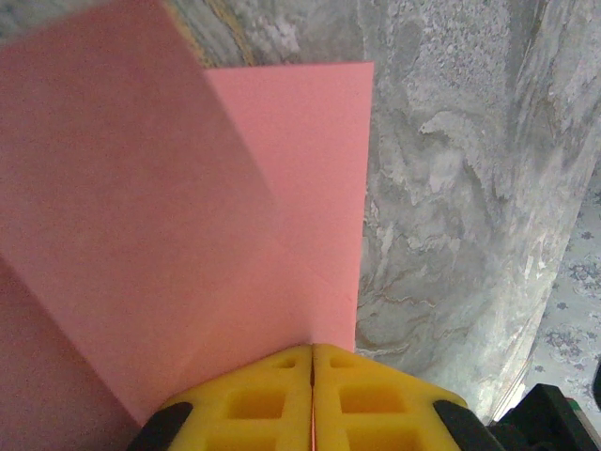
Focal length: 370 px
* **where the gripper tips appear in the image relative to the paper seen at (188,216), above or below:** below
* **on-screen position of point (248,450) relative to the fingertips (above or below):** below
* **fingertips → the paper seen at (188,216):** 2.2 inches
